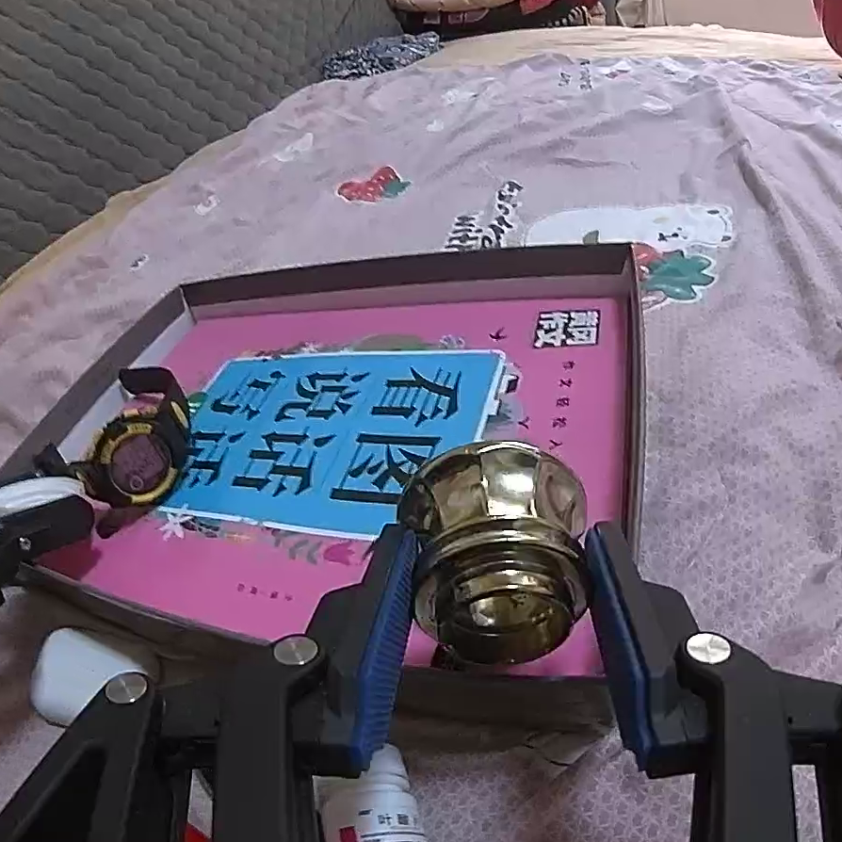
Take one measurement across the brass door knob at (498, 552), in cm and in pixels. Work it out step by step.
Actual size: about 4.7 cm
Endpoints: (479, 442), (519, 664)
Size in the image = sqrt((519 - 479)^2 + (664 - 442)^2) = 226 px
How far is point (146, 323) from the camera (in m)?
0.32
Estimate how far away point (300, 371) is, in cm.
28.9
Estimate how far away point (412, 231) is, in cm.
43.0
